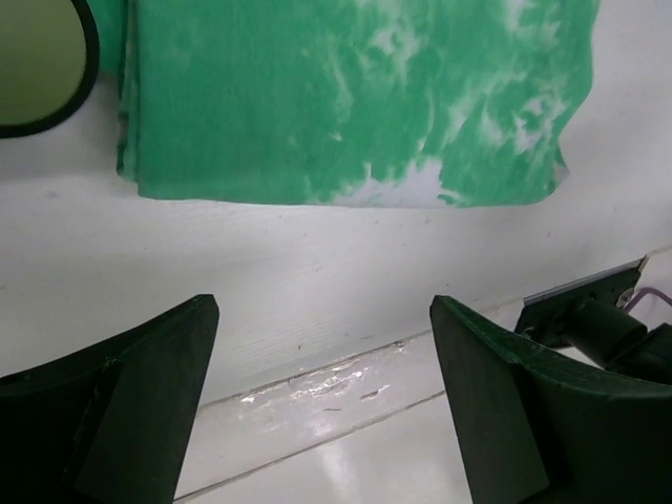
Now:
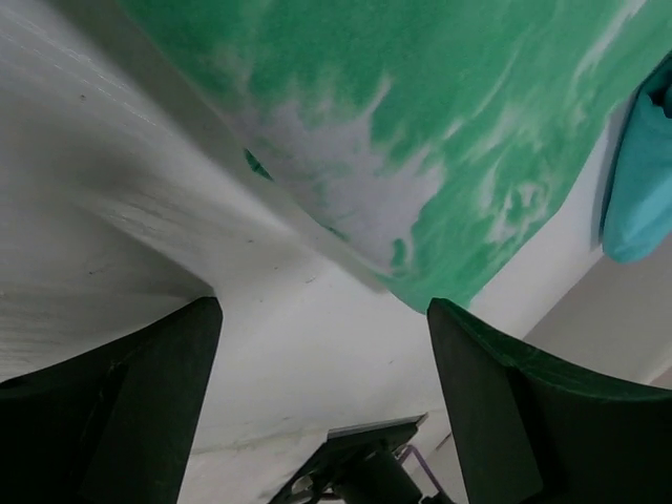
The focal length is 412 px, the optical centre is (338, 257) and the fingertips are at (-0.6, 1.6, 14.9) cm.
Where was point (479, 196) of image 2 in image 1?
[487, 137]
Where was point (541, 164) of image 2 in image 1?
[535, 82]
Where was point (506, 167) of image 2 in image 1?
[499, 108]
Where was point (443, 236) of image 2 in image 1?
[475, 173]
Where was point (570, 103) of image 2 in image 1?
[532, 32]
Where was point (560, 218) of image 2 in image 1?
out of view
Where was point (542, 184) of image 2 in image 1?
[545, 92]
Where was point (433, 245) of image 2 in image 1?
[470, 181]
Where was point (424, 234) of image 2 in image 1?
[456, 182]
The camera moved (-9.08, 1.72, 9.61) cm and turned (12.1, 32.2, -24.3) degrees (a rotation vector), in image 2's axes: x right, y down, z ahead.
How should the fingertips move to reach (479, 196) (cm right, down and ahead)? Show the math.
Match in image 1: (487, 137)
Lens distortion: small
With the camera's turn undone = (487, 137) rotated by (-12.1, -32.2, 24.3) degrees = (268, 249)
Shift in x = 268 - 479 = -211 px
Pixels from centre = 268 - 338 = -70 px
Depth = (focal length * move right - pixels from centre * move ahead) / shift = (412 * (-9.08) - (-70) * 9.61) / (-211) = (-3740.96 - (-672.7)) / (-211) = -3068.26 / (-211) = 14.5 cm
Right of the camera = (x - centre x) * depth / focal length = (479 - 338) * 14.5 / 412 = 5.0 cm
Down from the camera = (y - centre y) * depth / focal length = (196 - 257) * 14.5 / 412 = -2.1 cm
Offset = (right, down, depth) - fingertips = (5.0, -2.1, 14.5) - (-0.6, 1.6, 14.9) = (5.6, -3.7, -0.4) cm
Would the fingertips close on that exact spot? no
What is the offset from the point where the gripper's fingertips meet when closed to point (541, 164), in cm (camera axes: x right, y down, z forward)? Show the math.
Match in image 1: (535, 82)
Lens distortion: small
With the camera's turn undone = (535, 82) rotated by (-12.1, -32.2, 24.3) degrees = (320, 226)
Shift in x = 320 - 541 = -221 px
Pixels from centre = 320 - 338 = -18 px
Depth = (focal length * move right - pixels from centre * move ahead) / shift = (412 * (-9.08) - (-18) * 9.61) / (-221) = (-3740.96 - (-172.98)) / (-221) = -3567.98 / (-221) = 16.1 cm
Right of the camera = (x - centre x) * depth / focal length = (541 - 338) * 16.1 / 412 = 7.9 cm
Down from the camera = (y - centre y) * depth / focal length = (164 - 257) * 16.1 / 412 = -3.6 cm
Offset = (right, down, depth) - fingertips = (7.9, -3.6, 16.1) - (-0.6, 1.6, 14.9) = (8.5, -5.2, 1.2) cm
Would the fingertips close on that exact spot? no
